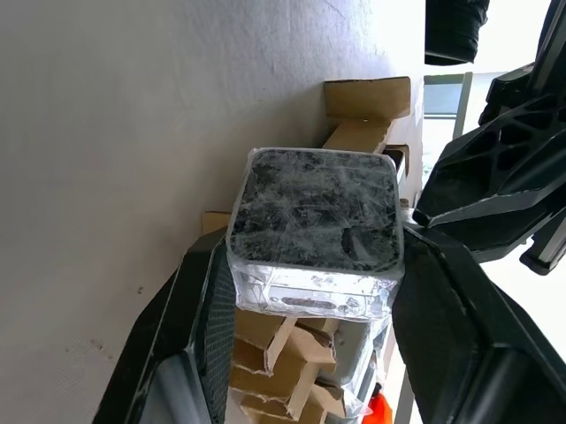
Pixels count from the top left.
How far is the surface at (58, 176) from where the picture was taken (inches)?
3.1 inches
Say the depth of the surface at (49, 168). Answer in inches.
3.1 inches
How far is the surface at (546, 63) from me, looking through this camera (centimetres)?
10.4 centimetres
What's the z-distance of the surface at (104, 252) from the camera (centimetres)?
9.2 centimetres
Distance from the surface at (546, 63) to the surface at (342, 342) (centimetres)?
13.6 centimetres
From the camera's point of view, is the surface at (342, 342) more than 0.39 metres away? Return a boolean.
False
